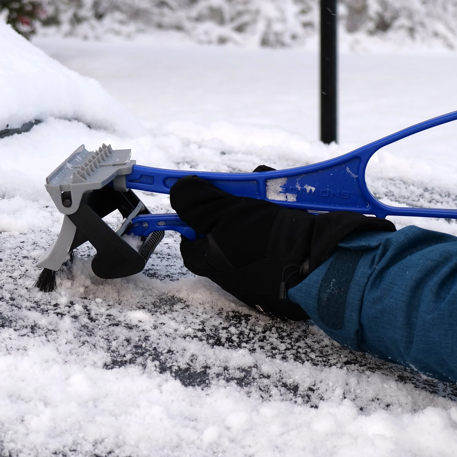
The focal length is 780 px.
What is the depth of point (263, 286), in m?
0.673
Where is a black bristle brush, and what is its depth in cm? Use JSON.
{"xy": [50, 277], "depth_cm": 73.8}
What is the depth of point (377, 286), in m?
0.619
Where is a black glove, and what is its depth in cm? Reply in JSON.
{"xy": [257, 242], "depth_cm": 67.5}
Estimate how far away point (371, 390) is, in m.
0.632
